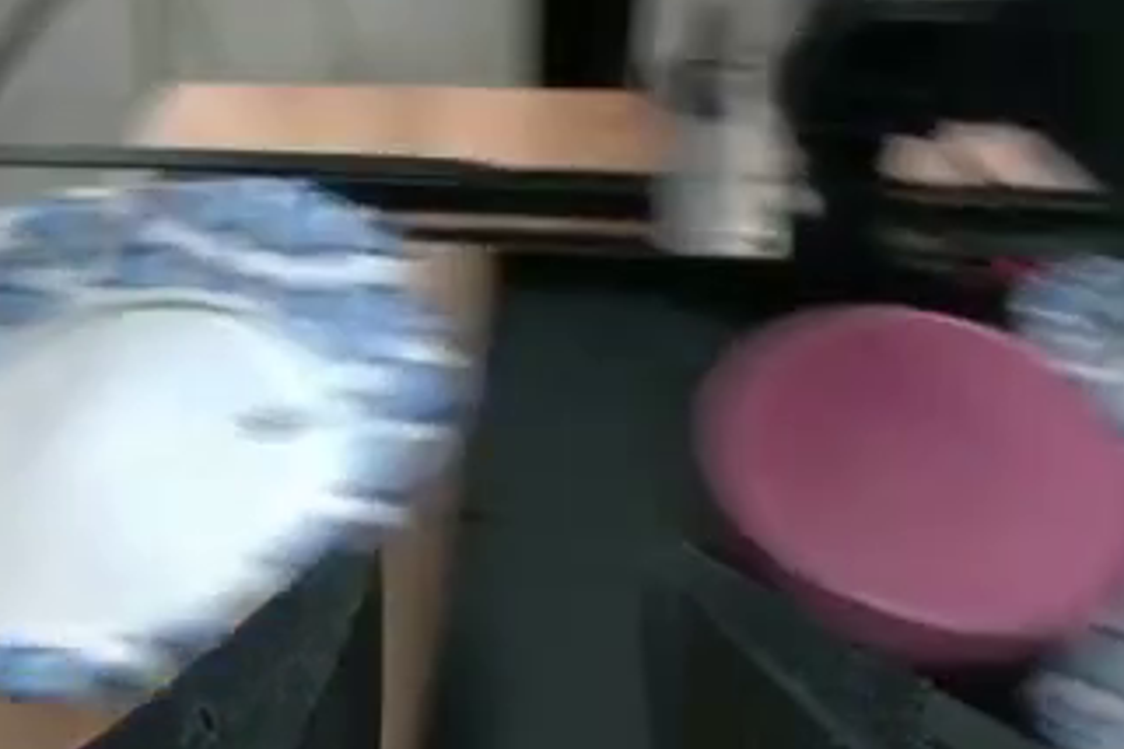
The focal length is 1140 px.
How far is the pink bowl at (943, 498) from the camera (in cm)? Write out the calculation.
Actual span ≈ 15.4 cm
Edges: (783, 324), (1070, 636)
Span in pixels = √((1070 − 783)² + (636 − 324)²) = 424 px
Distance = focal length × actual span ÷ span in pixels = 1140 × 15.4 ÷ 424 = 41.4 cm
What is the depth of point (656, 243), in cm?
58.5
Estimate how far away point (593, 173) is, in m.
0.629
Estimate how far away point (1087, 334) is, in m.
0.504
